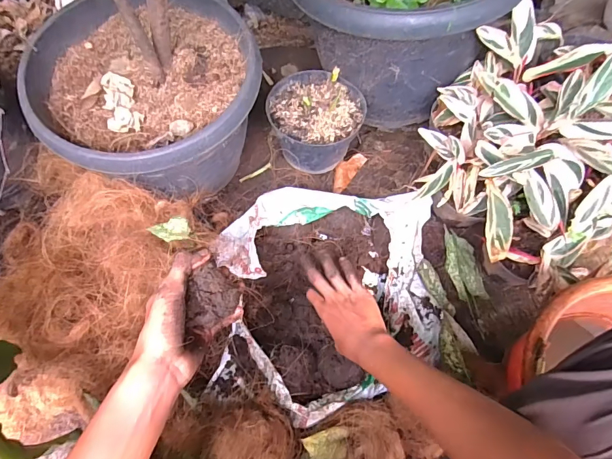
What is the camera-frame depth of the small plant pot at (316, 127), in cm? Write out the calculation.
Edges: (316, 70), (316, 174)
True size across the view ≈ 19.5 cm
Size in the image = 174 - 70 = 104 px
Focal length ≈ 390 px
Depth = focal length × true size / size in the image = 390 × 19.5 / 104 = 73.1 cm
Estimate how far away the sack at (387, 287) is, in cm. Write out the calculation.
Edges: (304, 188), (304, 428)
True size across the view ≈ 38.5 cm
Size in the image = 428 - 188 = 240 px
Depth = focal length × true size / size in the image = 390 × 38.5 / 240 = 62.6 cm
